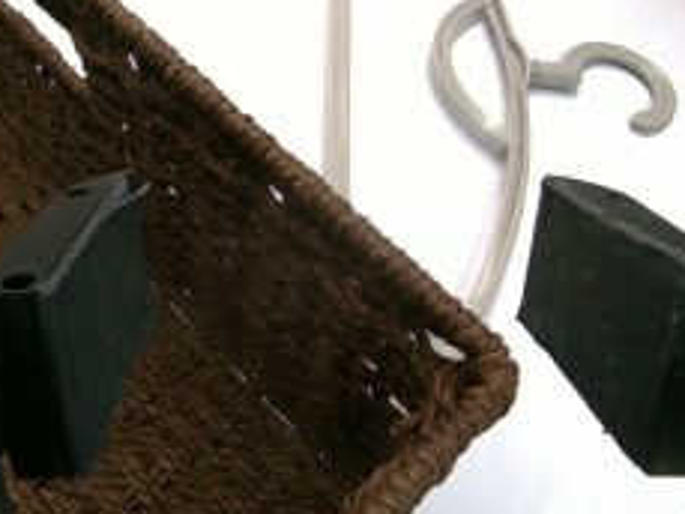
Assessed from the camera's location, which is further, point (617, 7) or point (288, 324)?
point (617, 7)

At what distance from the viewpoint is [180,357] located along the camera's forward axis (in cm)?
23.4

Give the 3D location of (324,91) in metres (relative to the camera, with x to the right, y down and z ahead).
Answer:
(-0.010, -0.082, 0.324)

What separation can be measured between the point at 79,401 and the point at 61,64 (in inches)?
6.90

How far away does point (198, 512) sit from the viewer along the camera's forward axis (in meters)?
0.206

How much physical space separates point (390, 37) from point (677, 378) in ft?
1.005

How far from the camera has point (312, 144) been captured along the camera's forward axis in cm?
30.2

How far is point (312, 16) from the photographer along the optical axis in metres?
0.356

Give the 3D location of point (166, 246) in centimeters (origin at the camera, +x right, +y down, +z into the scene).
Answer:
(-6.3, -0.4, 22.7)

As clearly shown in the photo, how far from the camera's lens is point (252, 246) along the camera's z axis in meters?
0.172

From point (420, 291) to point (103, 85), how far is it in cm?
11.9

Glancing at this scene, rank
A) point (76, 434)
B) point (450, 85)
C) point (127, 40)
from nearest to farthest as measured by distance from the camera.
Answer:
point (76, 434) < point (127, 40) < point (450, 85)

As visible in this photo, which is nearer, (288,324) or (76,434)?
(76,434)

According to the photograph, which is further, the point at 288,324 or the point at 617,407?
the point at 288,324

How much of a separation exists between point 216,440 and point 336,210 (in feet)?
0.390

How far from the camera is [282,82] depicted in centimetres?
32.4

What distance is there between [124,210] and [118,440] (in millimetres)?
140

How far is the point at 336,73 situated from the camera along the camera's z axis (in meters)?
0.333

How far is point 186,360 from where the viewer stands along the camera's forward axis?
234mm

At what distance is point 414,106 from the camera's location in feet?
1.079

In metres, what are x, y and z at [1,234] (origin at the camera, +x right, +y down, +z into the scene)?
(-0.136, -0.009, 0.249)

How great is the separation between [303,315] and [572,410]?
5.13 inches

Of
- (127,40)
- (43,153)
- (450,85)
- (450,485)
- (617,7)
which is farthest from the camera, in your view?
(617,7)
